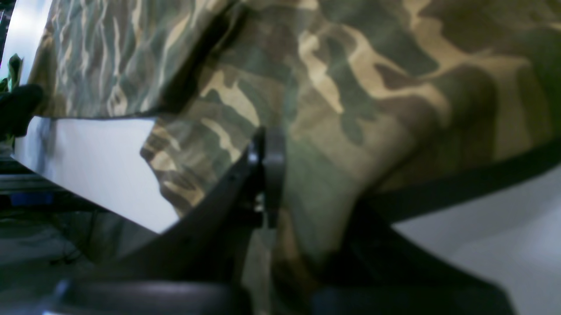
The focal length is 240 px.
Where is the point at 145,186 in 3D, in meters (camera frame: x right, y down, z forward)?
(-0.119, 0.025, 0.211)

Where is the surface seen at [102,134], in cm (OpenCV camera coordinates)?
(-19.6, -2.6, 26.1)

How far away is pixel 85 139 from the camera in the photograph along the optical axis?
0.936 ft

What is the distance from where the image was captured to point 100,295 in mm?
39

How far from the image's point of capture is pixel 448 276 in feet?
0.168

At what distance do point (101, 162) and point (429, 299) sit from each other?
311 millimetres

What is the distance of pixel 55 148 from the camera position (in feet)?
1.128

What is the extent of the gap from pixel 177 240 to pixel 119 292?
0.019 meters

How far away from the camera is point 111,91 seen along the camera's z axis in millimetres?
251

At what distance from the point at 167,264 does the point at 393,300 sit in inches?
1.74

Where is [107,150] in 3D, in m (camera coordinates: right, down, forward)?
(-0.184, -0.008, 0.253)

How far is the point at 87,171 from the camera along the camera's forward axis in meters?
0.278

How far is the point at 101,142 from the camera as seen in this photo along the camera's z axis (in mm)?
262

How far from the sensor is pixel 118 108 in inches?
9.47

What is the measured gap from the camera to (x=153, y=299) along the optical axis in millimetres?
39

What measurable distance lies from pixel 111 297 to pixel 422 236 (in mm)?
99
